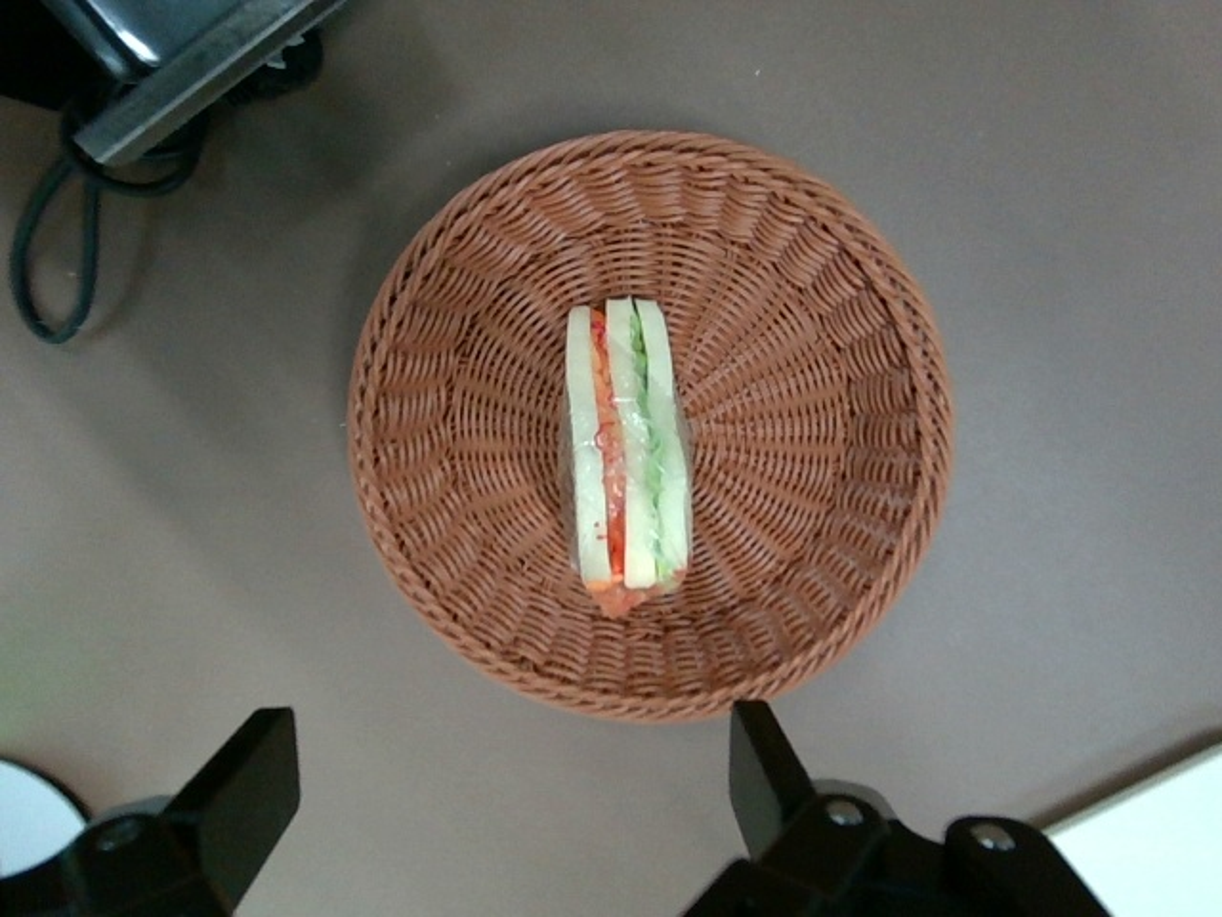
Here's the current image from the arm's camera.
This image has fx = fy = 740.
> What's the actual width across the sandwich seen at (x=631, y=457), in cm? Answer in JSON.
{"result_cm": 5.0}
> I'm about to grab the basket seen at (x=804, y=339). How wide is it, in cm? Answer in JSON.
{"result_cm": 29.0}
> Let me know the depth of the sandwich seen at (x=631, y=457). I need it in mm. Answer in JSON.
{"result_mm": 319}
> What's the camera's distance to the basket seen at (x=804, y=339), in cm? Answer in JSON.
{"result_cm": 38.1}
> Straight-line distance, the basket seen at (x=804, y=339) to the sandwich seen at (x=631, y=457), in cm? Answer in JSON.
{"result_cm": 12.6}
